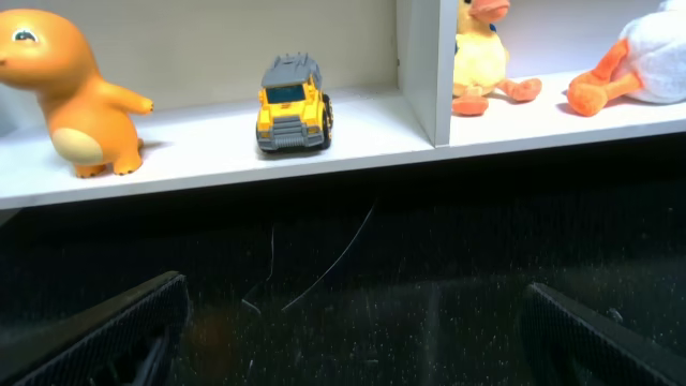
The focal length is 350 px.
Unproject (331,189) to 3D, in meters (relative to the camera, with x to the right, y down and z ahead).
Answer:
(-0.004, -0.006, 0.429)

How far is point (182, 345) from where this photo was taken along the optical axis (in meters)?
0.27

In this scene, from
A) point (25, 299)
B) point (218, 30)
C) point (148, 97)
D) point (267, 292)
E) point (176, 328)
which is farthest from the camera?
point (148, 97)

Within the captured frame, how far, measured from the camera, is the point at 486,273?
0.952 feet

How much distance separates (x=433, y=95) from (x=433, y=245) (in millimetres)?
136

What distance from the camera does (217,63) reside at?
1.450 feet

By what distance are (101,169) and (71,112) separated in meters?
0.06

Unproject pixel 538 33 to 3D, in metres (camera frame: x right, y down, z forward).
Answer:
(0.237, -0.187, 0.401)

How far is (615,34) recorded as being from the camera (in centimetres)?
40.1

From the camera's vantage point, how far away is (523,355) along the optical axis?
22.9cm

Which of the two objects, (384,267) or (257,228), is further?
(257,228)

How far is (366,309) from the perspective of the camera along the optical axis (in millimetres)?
276

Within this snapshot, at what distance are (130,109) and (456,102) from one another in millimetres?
305

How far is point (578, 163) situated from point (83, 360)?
48.5 centimetres

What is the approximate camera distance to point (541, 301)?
0.09 meters

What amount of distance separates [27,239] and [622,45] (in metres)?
0.66

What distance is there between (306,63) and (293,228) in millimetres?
168

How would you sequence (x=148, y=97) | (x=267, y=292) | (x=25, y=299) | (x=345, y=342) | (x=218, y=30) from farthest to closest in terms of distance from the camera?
(x=148, y=97), (x=218, y=30), (x=25, y=299), (x=267, y=292), (x=345, y=342)

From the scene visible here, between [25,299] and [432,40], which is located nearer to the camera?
[432,40]

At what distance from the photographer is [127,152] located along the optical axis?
32.5cm

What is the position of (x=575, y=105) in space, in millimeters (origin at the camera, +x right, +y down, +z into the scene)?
(213, -78, 305)

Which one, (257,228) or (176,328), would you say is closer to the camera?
(176,328)

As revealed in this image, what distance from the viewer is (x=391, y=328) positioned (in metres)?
0.26
